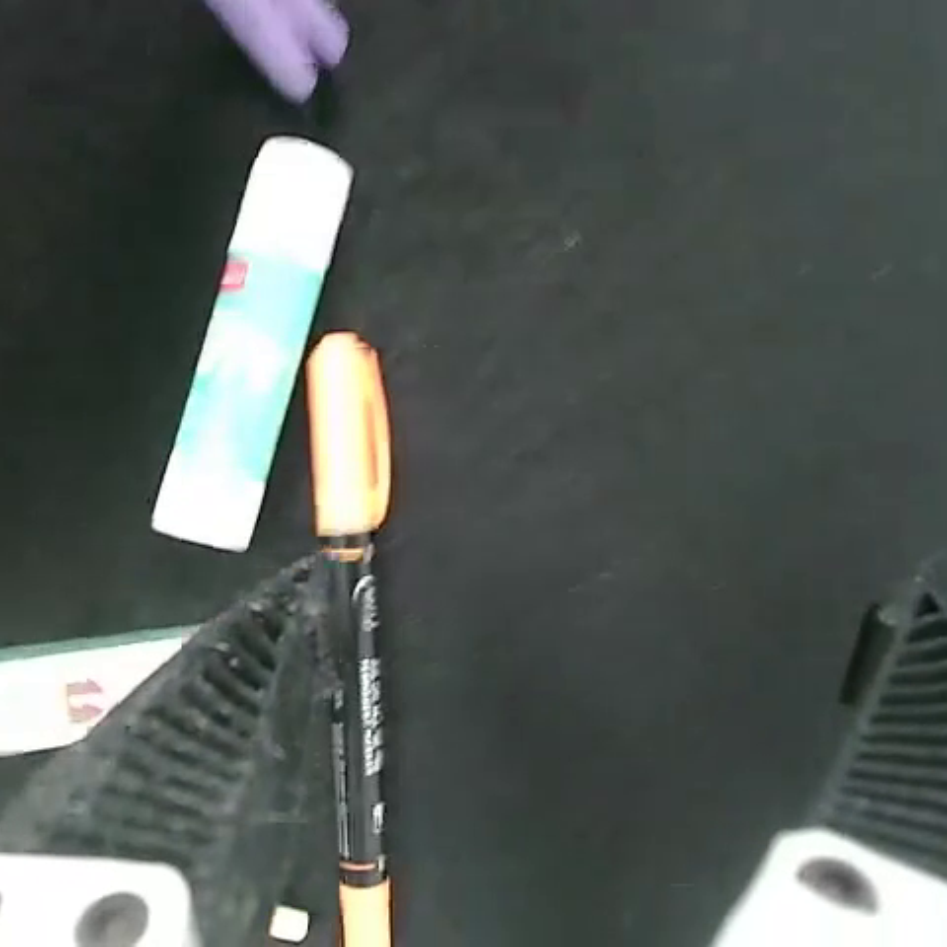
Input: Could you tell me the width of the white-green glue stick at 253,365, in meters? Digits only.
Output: 0.020
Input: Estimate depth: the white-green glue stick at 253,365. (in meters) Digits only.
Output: 0.182
